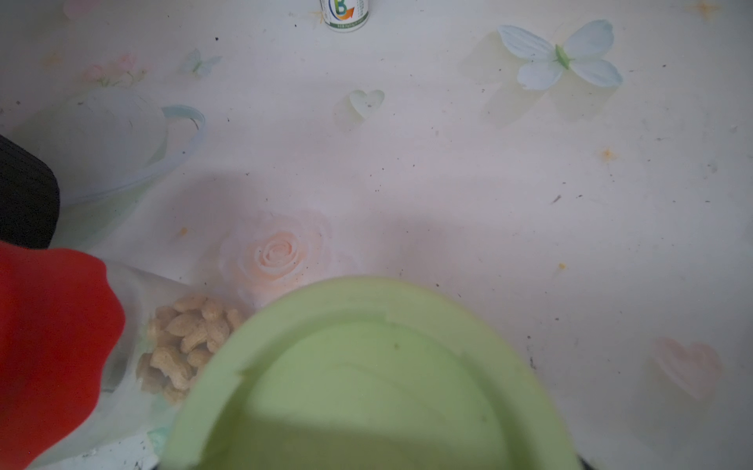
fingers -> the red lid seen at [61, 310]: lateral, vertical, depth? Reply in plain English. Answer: The fingertips will meet the red lid seen at [61, 310] after a gripper-frame move of 0.10 m to the left, 0.03 m up and 0.00 m forward.
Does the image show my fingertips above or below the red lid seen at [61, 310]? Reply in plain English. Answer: The fingertips appear below the red lid seen at [61, 310] in the image.
